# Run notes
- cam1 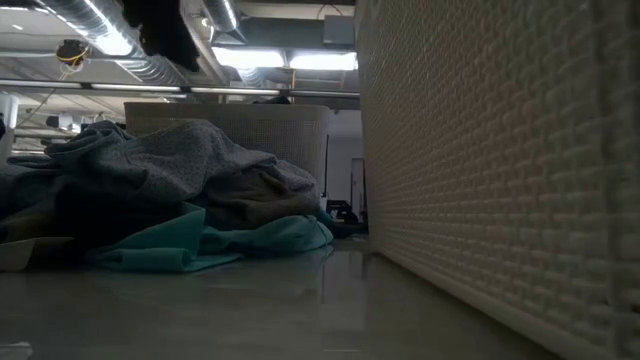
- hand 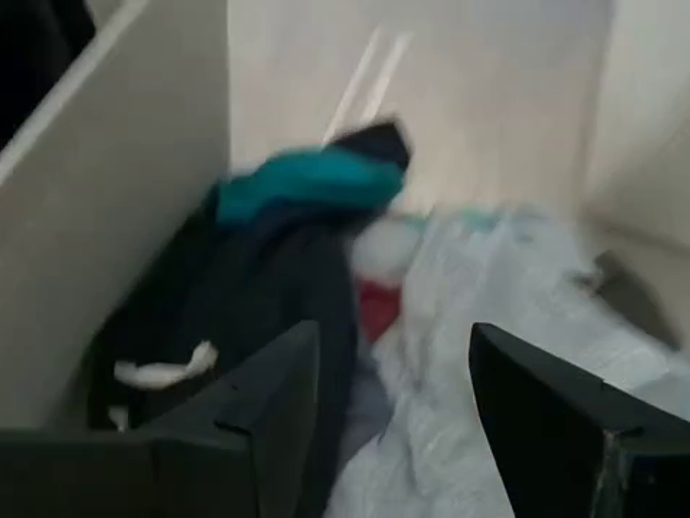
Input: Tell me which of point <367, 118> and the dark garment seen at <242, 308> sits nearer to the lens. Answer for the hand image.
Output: The dark garment seen at <242, 308>.
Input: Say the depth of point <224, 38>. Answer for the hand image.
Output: 252 mm.
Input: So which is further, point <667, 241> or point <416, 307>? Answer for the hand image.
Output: Point <667, 241>.
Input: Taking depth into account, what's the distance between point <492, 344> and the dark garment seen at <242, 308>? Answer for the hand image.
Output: 195 mm.
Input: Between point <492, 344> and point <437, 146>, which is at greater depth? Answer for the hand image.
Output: Point <437, 146>.
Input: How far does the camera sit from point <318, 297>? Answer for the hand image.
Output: 262 mm.
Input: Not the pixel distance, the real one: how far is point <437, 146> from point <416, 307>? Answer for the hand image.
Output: 199 mm.
